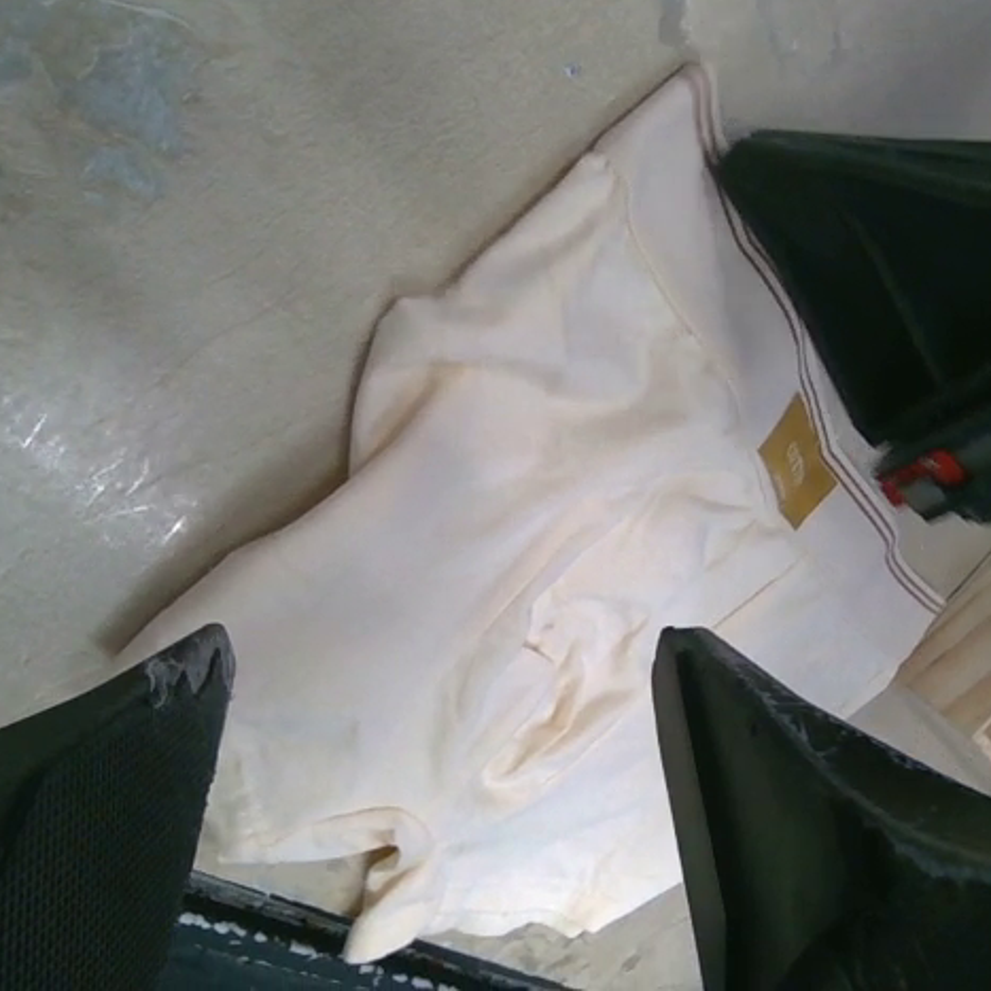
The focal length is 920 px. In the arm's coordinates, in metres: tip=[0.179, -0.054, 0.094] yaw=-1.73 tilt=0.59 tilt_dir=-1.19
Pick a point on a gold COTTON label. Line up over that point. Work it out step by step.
Gold COTTON label: at (798, 472)
Where the gripper would land: (285, 423)
Offset right in the image ≈ 0.178 m
Offset up in the image ≈ -0.061 m
Image right, in the arm's axes = (cos(yaw), sin(yaw)) = (cos(-1.73), sin(-1.73)) = (-0.159, -0.987)
Image up, in the arm's axes = (-sin(yaw), cos(yaw)) = (0.987, -0.159)
Move = offset right × image right + offset up × image up = 0.178 × (-0.159, -0.987) + (-0.061) × (0.987, -0.159) = (-0.089, -0.166) m
Target = tip + move = (0.179, -0.054) + (-0.089, -0.166) = (0.090, -0.220) m
Distance to move = √((-0.089)² + (-0.166)²) = 0.188 m
Already lined up (within 0.02 m)? 0.188 ≥ 0.02, so no
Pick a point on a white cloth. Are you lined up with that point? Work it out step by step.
White cloth: at (550, 523)
Where the gripper would land: (285, 423)
Offset right in the image ≈ 0.076 m
Offset up in the image ≈ -0.051 m
Image right, in the arm's axes = (cos(yaw), sin(yaw)) = (cos(-1.73), sin(-1.73)) = (-0.159, -0.987)
Image up, in the arm's axes = (-sin(yaw), cos(yaw)) = (0.987, -0.159)
Move = offset right × image right + offset up × image up = 0.076 × (-0.159, -0.987) + (-0.051) × (0.987, -0.159) = (-0.062, -0.067) m
Target = tip + move = (0.179, -0.054) + (-0.062, -0.067) = (0.117, -0.121) m
Distance to move = √((-0.062)² + (-0.067)²) = 0.091 m
Lined up (within 0.02 m)? 0.091 ≥ 0.02, so no
